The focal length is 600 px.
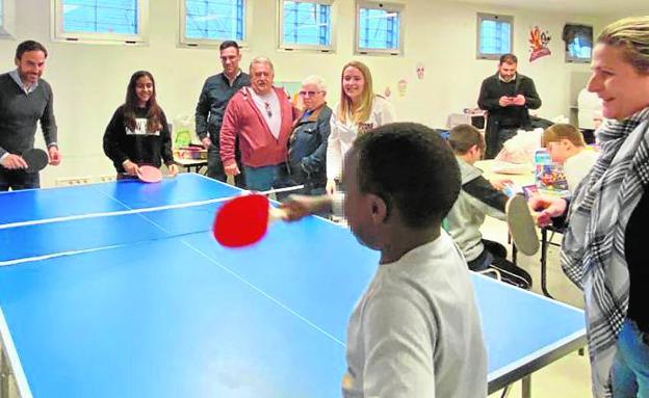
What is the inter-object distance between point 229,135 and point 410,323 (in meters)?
3.56

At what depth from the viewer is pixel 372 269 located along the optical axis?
218 centimetres

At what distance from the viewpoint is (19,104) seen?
12.9 feet

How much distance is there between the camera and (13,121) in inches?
155

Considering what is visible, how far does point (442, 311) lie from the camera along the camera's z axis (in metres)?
0.84

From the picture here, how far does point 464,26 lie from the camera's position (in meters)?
8.67

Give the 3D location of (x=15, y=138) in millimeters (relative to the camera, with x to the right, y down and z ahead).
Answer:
(-2036, -397, 3967)

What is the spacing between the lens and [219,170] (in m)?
4.70

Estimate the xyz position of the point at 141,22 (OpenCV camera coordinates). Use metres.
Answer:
(-1.71, -1.66, 5.65)

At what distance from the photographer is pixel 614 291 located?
1.29 metres

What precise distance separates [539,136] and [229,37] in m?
3.40

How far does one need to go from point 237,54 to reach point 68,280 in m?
2.98

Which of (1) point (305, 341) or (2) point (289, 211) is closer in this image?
(2) point (289, 211)

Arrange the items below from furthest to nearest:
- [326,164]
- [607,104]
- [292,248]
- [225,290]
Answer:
[326,164], [292,248], [225,290], [607,104]

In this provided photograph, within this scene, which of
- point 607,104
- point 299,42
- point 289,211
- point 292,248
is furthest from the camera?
point 299,42

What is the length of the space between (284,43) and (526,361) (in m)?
5.70

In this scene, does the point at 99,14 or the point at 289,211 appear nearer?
the point at 289,211

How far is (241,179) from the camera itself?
14.4 feet

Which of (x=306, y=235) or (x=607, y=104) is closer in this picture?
(x=607, y=104)

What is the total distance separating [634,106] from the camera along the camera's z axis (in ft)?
4.33

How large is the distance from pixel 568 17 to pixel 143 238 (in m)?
9.79

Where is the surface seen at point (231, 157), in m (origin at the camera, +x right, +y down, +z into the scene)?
(-0.66, -0.29, 4.25)

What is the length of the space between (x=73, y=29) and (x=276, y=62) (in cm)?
211
